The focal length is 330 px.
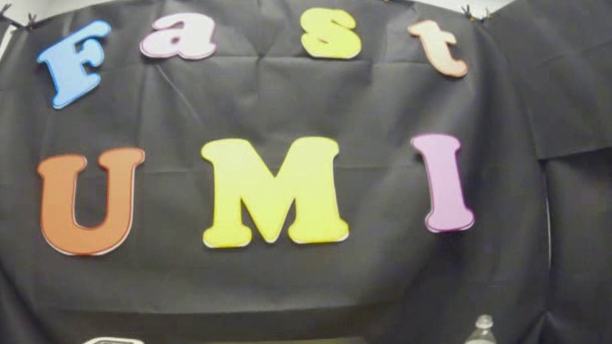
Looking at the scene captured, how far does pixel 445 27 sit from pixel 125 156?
4.344ft

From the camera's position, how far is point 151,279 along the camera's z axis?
647 millimetres

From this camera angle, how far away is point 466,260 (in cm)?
81.0

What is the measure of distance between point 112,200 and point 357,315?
68.7 centimetres

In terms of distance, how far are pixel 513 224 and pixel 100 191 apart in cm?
120.0

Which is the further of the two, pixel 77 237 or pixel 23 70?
pixel 23 70

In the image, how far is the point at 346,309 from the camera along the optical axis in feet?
2.29

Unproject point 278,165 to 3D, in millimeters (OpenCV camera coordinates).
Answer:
(-68, -20, 830)

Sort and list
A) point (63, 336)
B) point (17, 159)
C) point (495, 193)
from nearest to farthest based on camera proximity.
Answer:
1. point (63, 336)
2. point (17, 159)
3. point (495, 193)

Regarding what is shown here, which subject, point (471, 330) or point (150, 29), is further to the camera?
point (150, 29)

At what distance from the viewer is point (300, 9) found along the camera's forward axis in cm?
107.2

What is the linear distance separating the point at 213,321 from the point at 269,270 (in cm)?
18.7

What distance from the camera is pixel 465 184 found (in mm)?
882

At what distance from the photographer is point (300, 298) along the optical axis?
68.8 cm

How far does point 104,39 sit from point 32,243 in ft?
2.69

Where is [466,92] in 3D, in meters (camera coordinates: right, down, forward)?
(0.565, -0.342, 1.007)

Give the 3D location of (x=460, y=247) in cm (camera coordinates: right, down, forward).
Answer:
(44.3, 21.5, 81.9)

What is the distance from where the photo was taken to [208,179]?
2.571ft

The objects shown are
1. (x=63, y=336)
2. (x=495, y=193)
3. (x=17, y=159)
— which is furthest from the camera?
(x=495, y=193)

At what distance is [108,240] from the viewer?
2.172 ft

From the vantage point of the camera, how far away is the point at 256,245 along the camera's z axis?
0.73m

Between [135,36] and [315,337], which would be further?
[135,36]

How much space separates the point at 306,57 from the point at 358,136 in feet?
1.13
